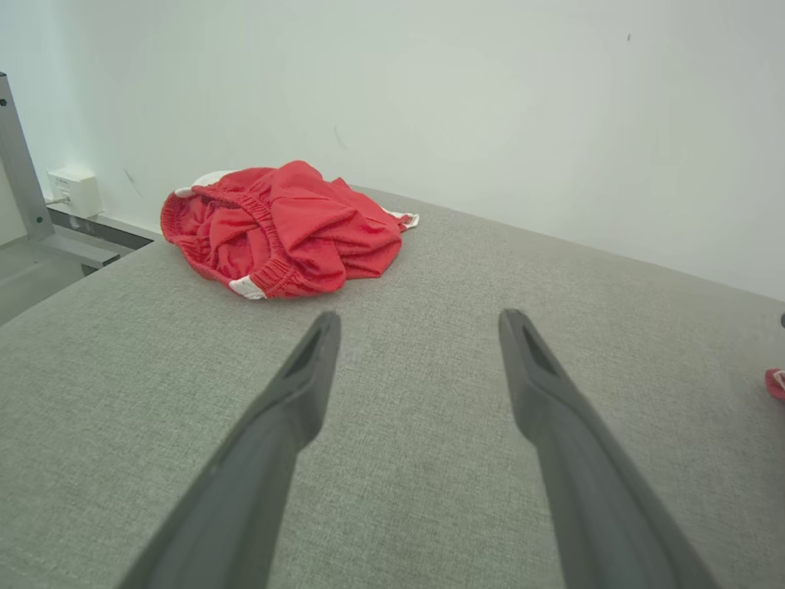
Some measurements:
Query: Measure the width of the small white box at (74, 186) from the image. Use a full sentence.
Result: Edge to edge, the small white box at (74, 186) spans 3.4 inches.
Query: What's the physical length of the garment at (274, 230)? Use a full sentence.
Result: From one end to the other, the garment at (274, 230) is roughly 8.6 inches.
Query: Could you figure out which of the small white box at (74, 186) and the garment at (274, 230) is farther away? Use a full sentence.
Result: Of the small white box at (74, 186) and the garment at (274, 230), the one with the larger depth is the small white box.
